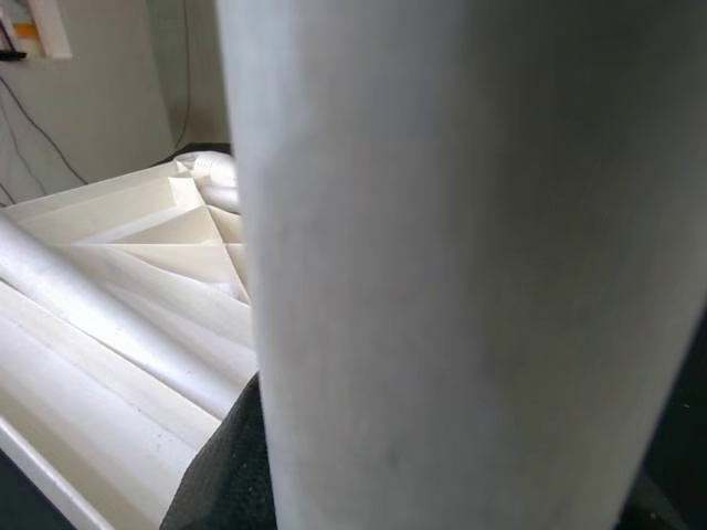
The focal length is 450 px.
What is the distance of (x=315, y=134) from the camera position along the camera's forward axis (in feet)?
0.175

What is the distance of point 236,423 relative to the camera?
0.069 m

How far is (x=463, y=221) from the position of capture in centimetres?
5.1

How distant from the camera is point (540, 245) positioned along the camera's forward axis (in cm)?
5.2

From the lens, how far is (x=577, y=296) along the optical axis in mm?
55

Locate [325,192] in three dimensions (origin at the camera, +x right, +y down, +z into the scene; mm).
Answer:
(-3, -8, 55)

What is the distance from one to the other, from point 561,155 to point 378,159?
2.0 centimetres

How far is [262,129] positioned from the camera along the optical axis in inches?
2.33

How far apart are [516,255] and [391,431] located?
2.8 centimetres

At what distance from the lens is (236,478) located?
0.062 metres

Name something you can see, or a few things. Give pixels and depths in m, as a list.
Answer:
- leg [464, 265]: 0.052 m

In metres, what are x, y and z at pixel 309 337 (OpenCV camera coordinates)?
(-0.006, 0.011, 0.062)

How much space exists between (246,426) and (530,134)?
0.057 metres

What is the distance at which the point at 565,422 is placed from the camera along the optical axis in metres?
0.060

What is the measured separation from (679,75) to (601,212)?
0.055 feet
